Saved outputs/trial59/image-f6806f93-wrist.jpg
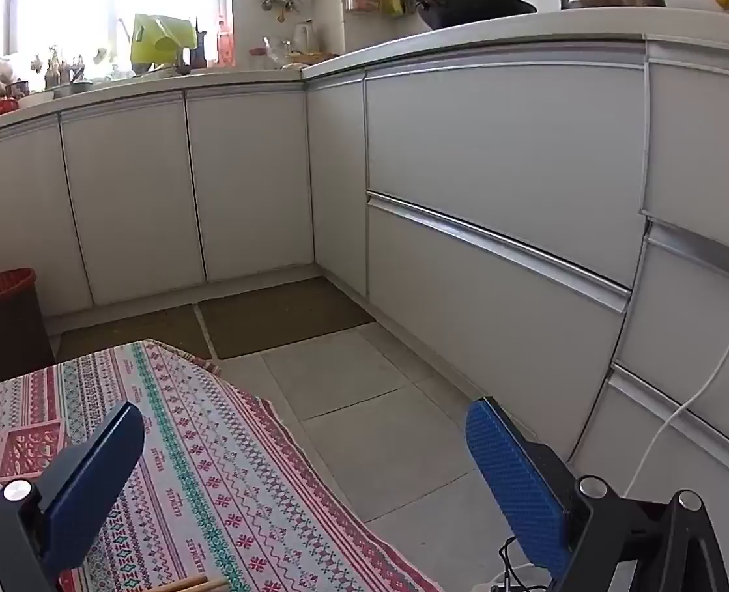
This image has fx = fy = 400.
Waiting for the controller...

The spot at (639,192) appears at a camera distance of 416 millimetres.
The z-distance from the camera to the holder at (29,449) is 269 millimetres.
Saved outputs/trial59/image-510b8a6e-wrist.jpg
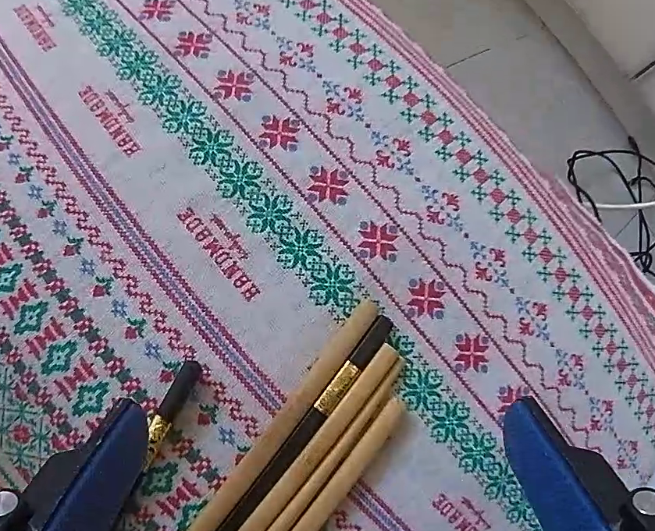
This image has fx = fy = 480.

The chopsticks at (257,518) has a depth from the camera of 145 millimetres.
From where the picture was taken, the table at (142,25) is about 183 millimetres away.
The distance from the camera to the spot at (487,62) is 564 millimetres.
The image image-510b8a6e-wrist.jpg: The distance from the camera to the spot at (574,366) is 188 millimetres.
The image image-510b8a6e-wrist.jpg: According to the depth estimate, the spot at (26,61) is 168 millimetres from the camera.
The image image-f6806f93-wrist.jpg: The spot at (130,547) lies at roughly 279 millimetres from the camera.
